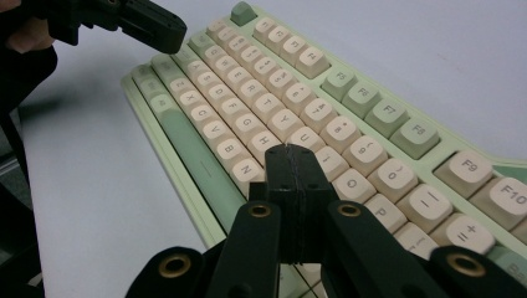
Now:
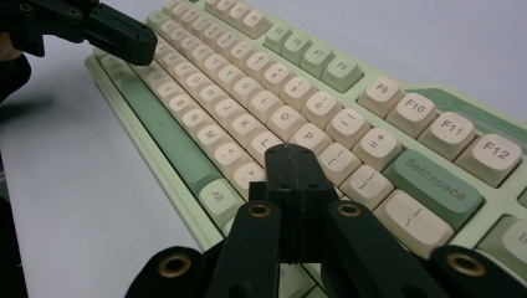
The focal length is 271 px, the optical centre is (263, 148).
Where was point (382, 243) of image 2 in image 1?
on the gripper
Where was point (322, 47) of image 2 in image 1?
[394, 104]
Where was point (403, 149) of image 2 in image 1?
[496, 244]
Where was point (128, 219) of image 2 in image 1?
hidden
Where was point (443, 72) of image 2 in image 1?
[519, 134]
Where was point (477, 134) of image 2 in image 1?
out of view
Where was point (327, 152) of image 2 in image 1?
[405, 237]
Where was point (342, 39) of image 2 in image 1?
[400, 81]
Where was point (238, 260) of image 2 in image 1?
on the gripper
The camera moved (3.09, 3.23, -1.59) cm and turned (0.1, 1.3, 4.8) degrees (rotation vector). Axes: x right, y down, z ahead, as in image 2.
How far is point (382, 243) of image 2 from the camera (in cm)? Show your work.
In image 1: it moves with the camera, so can't triangulate
Depth ≈ 5.5 cm
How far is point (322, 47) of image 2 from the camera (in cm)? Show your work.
In image 1: (394, 104)
Lens distortion: small
Without the rotation = (394, 104) rotated by (-0.1, -1.3, -4.8) degrees = (382, 95)
Parallax in x = 382 - 322 = 60 px
Pixels from centre = 382 - 263 = 119 px
Depth = (focal length × move right - pixels from centre × move ahead) / parallax = (271 × 3.09 - 119 × (-1.59)) / 60 = (837.39 - (-189.21)) / 60 = 1026.6 / 60 = 17.1 cm
